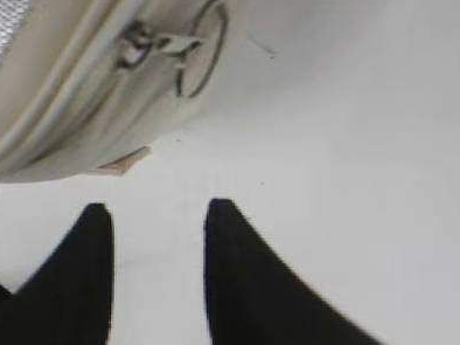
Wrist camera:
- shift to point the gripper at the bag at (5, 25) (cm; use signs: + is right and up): (-3.2, 4.3)
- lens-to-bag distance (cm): 12.3
